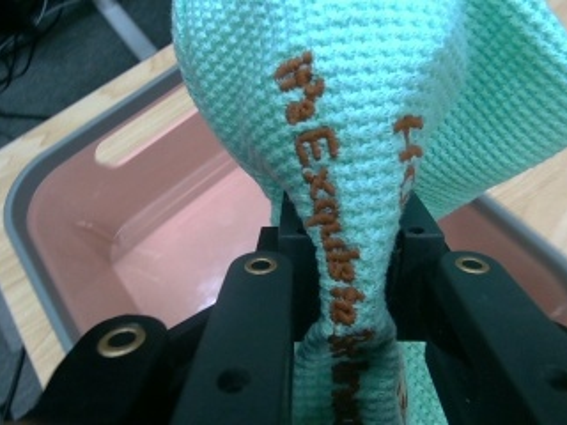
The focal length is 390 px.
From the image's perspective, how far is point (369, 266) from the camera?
0.258ft

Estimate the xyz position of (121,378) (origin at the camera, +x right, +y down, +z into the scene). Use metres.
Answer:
(-0.023, 0.023, 0.056)

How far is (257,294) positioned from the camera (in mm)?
69

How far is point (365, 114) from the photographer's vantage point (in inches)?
2.87

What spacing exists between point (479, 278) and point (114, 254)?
284mm

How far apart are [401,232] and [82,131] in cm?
22.7

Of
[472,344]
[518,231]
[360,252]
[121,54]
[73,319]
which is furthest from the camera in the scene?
[121,54]

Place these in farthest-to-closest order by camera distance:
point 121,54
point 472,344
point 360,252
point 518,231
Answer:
point 121,54, point 518,231, point 360,252, point 472,344

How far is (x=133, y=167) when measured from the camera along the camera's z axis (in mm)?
282

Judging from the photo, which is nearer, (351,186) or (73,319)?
(351,186)

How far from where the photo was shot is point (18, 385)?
1.01 m

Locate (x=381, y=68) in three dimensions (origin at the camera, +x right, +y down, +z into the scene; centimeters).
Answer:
(1.9, -2.8, 7.2)

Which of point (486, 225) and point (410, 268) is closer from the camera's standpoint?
point (410, 268)

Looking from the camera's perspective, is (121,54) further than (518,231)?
Yes

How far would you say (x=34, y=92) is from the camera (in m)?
1.40

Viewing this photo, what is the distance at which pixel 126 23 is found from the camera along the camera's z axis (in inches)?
57.06

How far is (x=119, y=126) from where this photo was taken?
0.835 feet

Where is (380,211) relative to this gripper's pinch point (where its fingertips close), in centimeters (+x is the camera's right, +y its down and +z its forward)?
(0.0, -0.2, -3.3)

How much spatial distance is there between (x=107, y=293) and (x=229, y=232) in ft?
0.29

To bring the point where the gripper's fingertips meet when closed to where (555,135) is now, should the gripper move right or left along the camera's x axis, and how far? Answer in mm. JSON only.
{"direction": "right", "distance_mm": 47}

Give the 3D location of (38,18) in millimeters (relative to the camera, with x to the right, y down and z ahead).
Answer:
(-907, -721, 1506)

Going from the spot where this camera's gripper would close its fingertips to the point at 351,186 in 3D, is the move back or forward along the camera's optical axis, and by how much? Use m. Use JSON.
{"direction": "back", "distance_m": 0.035}

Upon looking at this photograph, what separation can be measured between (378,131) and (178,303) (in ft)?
0.77

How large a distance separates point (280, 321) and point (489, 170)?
0.246 ft

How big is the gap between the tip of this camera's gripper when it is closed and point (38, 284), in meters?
0.17

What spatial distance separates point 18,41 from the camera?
1483 mm

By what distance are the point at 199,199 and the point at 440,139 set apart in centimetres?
23.5
